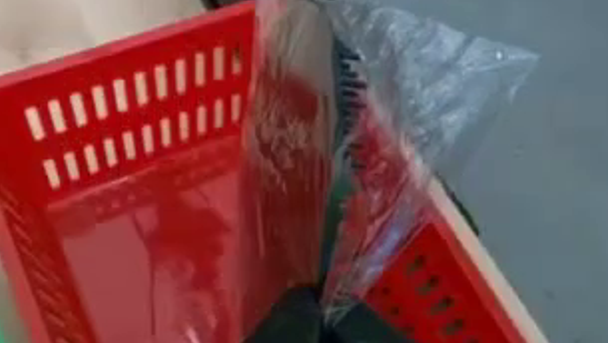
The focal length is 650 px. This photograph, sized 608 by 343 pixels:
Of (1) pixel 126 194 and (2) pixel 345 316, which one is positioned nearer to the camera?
(2) pixel 345 316

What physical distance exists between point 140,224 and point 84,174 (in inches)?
1.03

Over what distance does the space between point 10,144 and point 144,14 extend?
0.102m

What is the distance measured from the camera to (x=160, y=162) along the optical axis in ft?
0.778

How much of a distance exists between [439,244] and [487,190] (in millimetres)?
1155

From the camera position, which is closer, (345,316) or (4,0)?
(345,316)

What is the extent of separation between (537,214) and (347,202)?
4.164 ft

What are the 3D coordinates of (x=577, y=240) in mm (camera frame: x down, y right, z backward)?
(135, 525, -1280)

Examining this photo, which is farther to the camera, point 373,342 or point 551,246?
point 551,246

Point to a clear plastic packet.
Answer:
[355, 100]

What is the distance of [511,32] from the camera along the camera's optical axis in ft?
5.048

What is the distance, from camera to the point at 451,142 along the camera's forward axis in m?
0.108

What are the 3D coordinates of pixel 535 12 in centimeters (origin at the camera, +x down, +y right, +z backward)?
(-37.4, 54.4, -159.0)

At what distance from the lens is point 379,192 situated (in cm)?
10.5

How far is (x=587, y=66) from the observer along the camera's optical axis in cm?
152.9

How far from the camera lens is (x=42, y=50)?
0.256 meters

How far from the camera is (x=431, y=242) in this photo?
0.191 meters

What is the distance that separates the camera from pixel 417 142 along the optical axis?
0.107 metres
